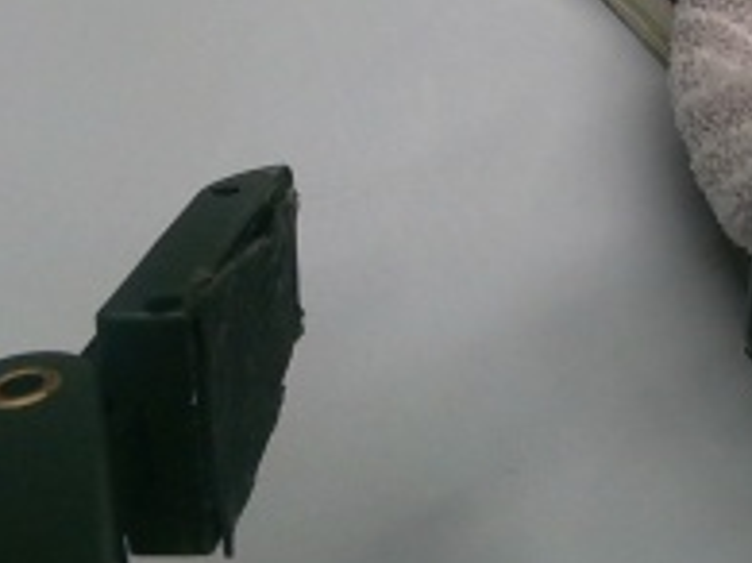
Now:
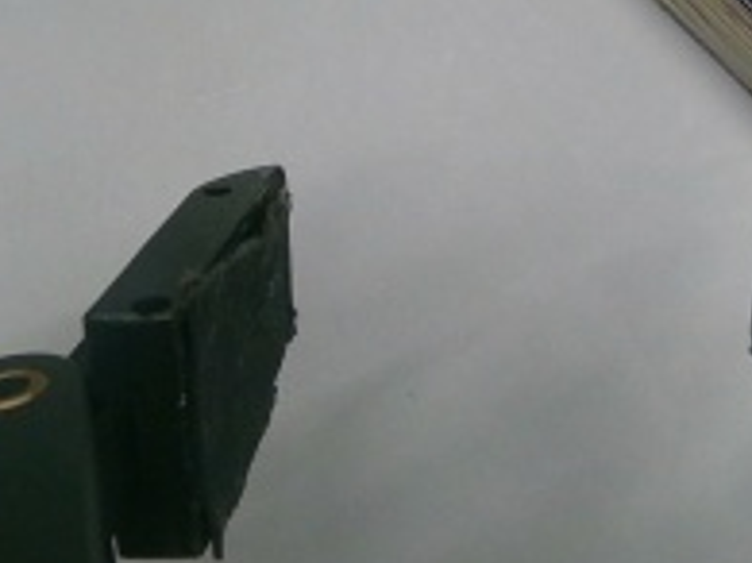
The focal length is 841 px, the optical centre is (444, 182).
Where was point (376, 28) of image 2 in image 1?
[468, 138]
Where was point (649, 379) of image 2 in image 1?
[715, 463]
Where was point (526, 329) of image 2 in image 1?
[606, 415]
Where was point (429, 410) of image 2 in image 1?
[525, 485]
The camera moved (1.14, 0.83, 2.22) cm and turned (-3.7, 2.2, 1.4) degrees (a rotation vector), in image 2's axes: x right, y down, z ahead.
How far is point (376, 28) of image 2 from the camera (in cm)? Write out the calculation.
Match in image 1: (468, 138)
Lens distortion: small
Without the rotation = (468, 138) rotated by (3.7, -2.2, -1.4) degrees = (434, 83)
Disparity in x = 434 - 376 = 58 px
Pixels from centre = 434 - 444 = -10 px
Depth = (focal length * move right - pixels from centre * move ahead) / disparity = (841 * 1.14 - (-10) * 2.22) / 58 = (958.74 - (-22.2)) / 58 = 980.94 / 58 = 16.9 cm
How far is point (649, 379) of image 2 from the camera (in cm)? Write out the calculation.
Match in image 1: (715, 463)
Lens distortion: small
Without the rotation = (715, 463) rotated by (3.7, -2.2, -1.4) degrees = (681, 395)
Disparity in x = 681 - 649 = 32 px
Pixels from centre = 681 - 444 = 237 px
Depth = (focal length * move right - pixels from centre * move ahead) / disparity = (841 * 1.14 - 237 * 2.22) / 32 = (958.74 - 526.14) / 32 = 432.6 / 32 = 13.5 cm
